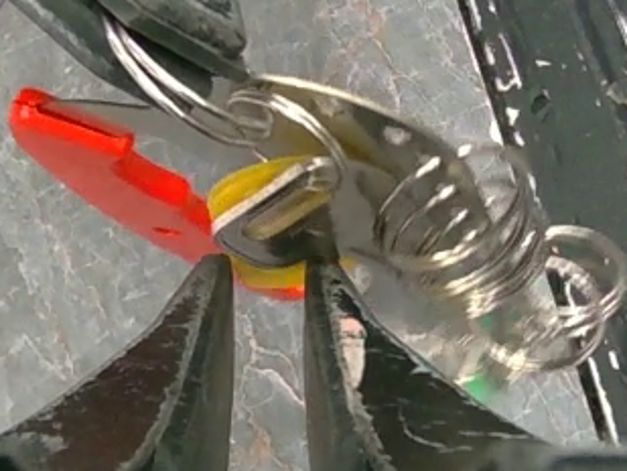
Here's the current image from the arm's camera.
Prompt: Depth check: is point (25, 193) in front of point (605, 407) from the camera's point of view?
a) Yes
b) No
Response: b

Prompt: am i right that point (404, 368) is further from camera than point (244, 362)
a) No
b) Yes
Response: a

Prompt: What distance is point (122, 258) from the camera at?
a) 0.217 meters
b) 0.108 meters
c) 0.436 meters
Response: c

